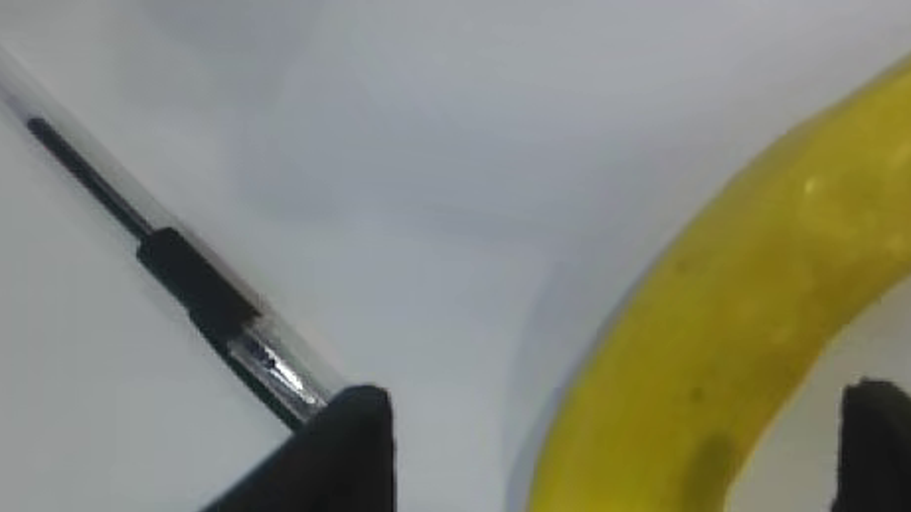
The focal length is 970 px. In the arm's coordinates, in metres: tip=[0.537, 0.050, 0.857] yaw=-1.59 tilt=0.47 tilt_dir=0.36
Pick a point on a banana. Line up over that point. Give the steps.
Banana: pixel (910, 165)
Where the gripper would land: (663, 398)
Error right in the image ≈ 0.042 m
Error up in the image ≈ 0.041 m
Image right, in the arm's axes = (cos(yaw), sin(yaw)) = (cos(-1.59), sin(-1.59)) = (-0.019, -1.000)
Image up, in the arm's axes = (-sin(yaw), cos(yaw)) = (1.000, -0.019)
Move = error right × image right + error up × image up = 0.042 × (-0.019, -1.000) + 0.041 × (1.000, -0.019) = (0.040, -0.043) m
New position = tip + move = (0.537, 0.050) + (0.040, -0.043) = (0.577, 0.007) m
Distance to move = √(0.040² + (-0.043)²) = 0.059 m
Already lined up (within 0.02 m)? 0.059 ≥ 0.02, so no
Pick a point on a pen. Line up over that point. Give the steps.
Pen: pixel (248, 337)
Where the gripper would land: (663, 398)
Error right in the image ≈ -0.093 m
Error up in the image ≈ 0.006 m
Image right, in the arm's axes = (cos(yaw), sin(yaw)) = (cos(-1.59), sin(-1.59)) = (-0.019, -1.000)
Image up, in the arm's axes = (-sin(yaw), cos(yaw)) = (1.000, -0.019)
Move = error right × image right + error up × image up = -0.093 × (-0.019, -1.000) + 0.006 × (1.000, -0.019) = (0.008, 0.093) m
New position = tip + move = (0.537, 0.050) + (0.008, 0.093) = (0.545, 0.143) m
Distance to move = √(0.008² + 0.093²) = 0.093 m
Already lined up (within 0.02 m)? 0.093 ≥ 0.02, so no
